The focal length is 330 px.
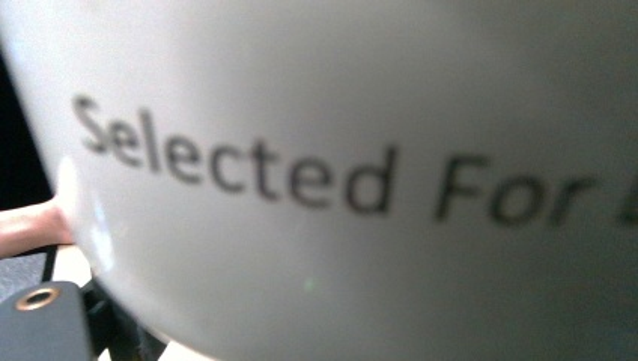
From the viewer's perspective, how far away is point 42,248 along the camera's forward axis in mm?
391

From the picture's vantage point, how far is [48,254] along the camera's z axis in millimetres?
386
